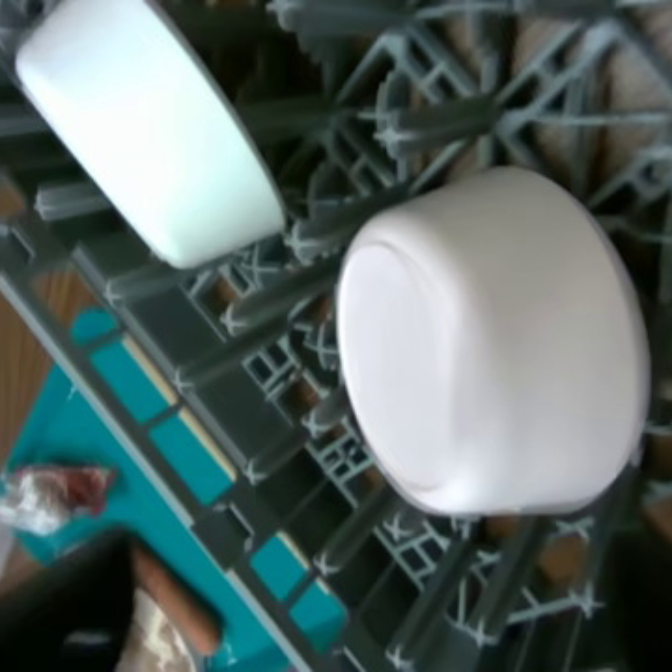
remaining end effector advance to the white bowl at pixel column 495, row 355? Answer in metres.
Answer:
approx. 0.076 m
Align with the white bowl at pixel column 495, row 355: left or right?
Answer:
right
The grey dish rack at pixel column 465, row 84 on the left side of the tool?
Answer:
no
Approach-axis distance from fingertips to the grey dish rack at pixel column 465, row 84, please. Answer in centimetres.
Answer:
approx. 18.4 cm
